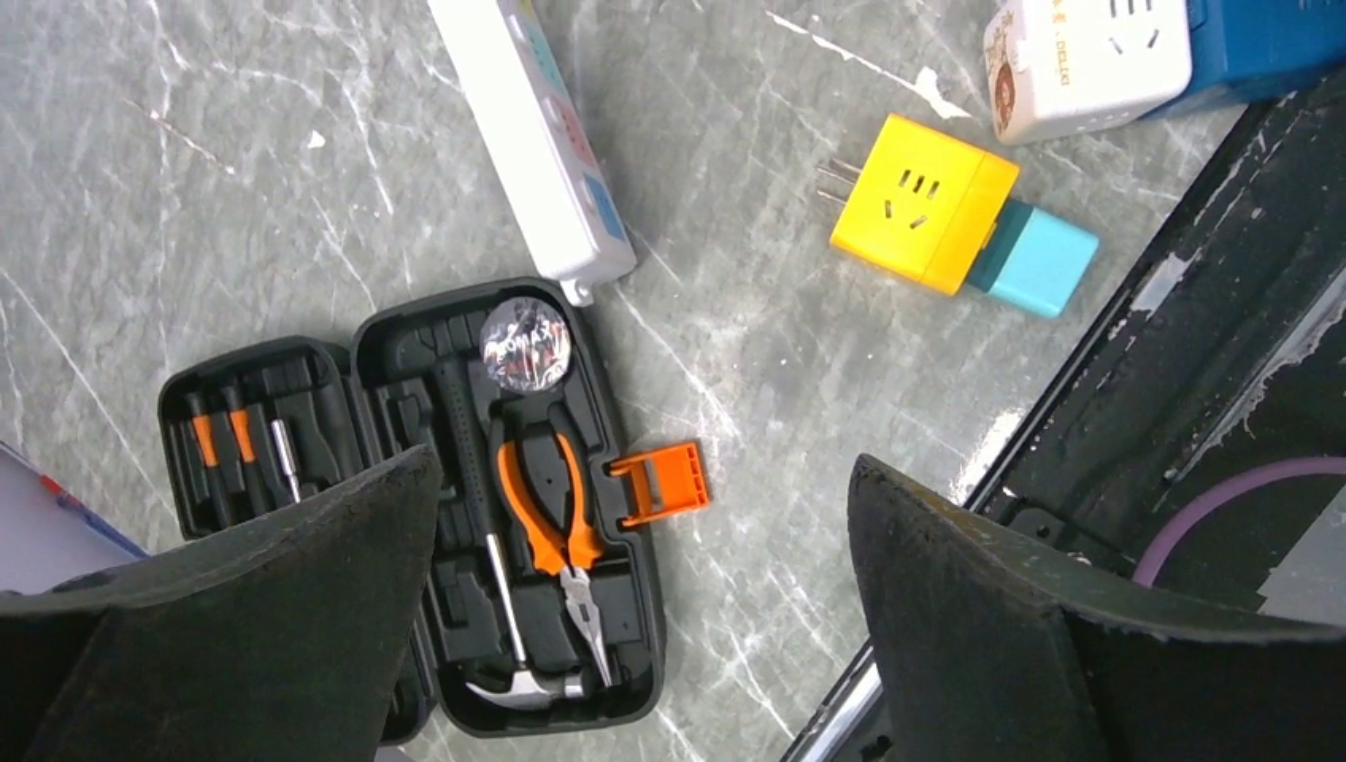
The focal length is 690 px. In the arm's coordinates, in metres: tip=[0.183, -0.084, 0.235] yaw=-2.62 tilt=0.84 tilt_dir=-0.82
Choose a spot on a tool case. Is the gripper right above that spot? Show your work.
Tool case: pixel (357, 400)
Where the gripper would land: (765, 387)
Offset right in the image: about -0.230 m
Offset up in the image: about -0.012 m
Image right, in the arm's axes = (cos(yaw), sin(yaw)) = (cos(-2.62), sin(-2.62)) = (-0.867, -0.498)
Image up, in the arm's axes = (-sin(yaw), cos(yaw)) = (0.498, -0.867)
Move = offset right * image right + offset up * image up = -0.230 * (-0.867, -0.498) + (-0.012) * (0.498, -0.867) = (0.193, 0.125) m
New position = tip + move = (0.183, -0.084) + (0.193, 0.125) = (0.376, 0.041) m
Distance to move = sqrt(0.193^2 + 0.125^2) = 0.230 m
Lined up (within 0.02 m)? 0.230 >= 0.02, so no
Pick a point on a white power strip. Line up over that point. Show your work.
White power strip: pixel (492, 35)
Where the gripper would land: (765, 387)
Offset right in the image: about -0.113 m
Offset up in the image: about 0.160 m
Image right, in the arm's axes = (cos(yaw), sin(yaw)) = (cos(-2.62), sin(-2.62)) = (-0.867, -0.498)
Image up, in the arm's axes = (-sin(yaw), cos(yaw)) = (0.498, -0.867)
Move = offset right * image right + offset up * image up = -0.113 * (-0.867, -0.498) + 0.160 * (0.498, -0.867) = (0.178, -0.082) m
New position = tip + move = (0.183, -0.084) + (0.178, -0.082) = (0.361, -0.166) m
Distance to move = sqrt(0.178^2 + (-0.082)^2) = 0.196 m
Already lined up (within 0.02 m)? 0.196 >= 0.02, so no
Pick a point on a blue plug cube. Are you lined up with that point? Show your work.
Blue plug cube: pixel (1030, 265)
Where the gripper would land: (765, 387)
Offset right in the image: about 0.119 m
Offset up in the image: about 0.060 m
Image right, in the arm's axes = (cos(yaw), sin(yaw)) = (cos(-2.62), sin(-2.62)) = (-0.867, -0.498)
Image up, in the arm's axes = (-sin(yaw), cos(yaw)) = (0.498, -0.867)
Move = offset right * image right + offset up * image up = 0.119 * (-0.867, -0.498) + 0.060 * (0.498, -0.867) = (-0.073, -0.111) m
New position = tip + move = (0.183, -0.084) + (-0.073, -0.111) = (0.110, -0.195) m
Distance to move = sqrt((-0.073)^2 + (-0.111)^2) = 0.133 m
Lined up (within 0.02 m)? 0.133 >= 0.02, so no
